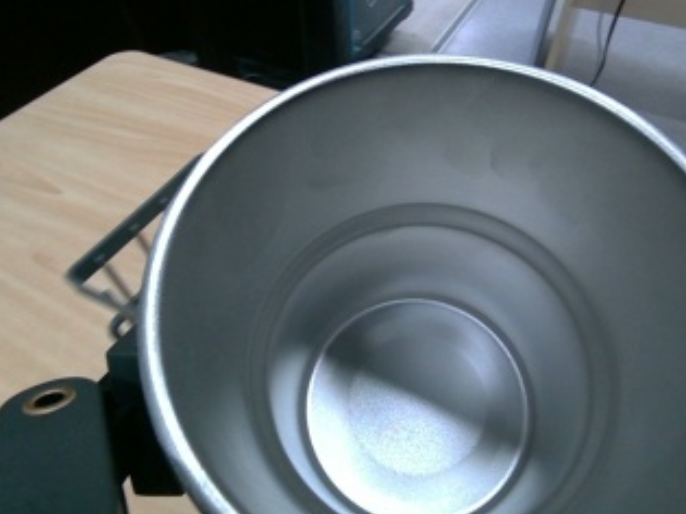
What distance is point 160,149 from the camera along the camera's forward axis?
42.4 cm

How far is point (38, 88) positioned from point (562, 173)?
3.852 feet

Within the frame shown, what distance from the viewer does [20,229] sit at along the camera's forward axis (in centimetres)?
37.2

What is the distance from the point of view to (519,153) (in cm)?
7.5

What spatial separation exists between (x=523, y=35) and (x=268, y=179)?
6.182 feet

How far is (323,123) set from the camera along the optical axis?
73 mm

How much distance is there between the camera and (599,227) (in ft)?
0.233

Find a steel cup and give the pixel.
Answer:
(449,312)

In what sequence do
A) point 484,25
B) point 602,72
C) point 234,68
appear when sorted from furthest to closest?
point 484,25, point 602,72, point 234,68

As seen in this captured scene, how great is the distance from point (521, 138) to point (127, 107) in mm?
471

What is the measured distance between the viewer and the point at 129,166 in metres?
0.410

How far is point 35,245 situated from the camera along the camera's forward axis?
0.360 meters

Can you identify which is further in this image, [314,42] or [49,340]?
[314,42]

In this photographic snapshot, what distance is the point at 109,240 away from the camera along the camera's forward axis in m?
0.216

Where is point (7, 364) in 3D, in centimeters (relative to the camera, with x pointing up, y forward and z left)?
(-6.4, 30.1, 19.9)

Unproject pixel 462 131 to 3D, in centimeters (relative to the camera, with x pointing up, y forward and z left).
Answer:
(2.1, 7.6, -2.0)

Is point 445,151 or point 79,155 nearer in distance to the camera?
point 445,151
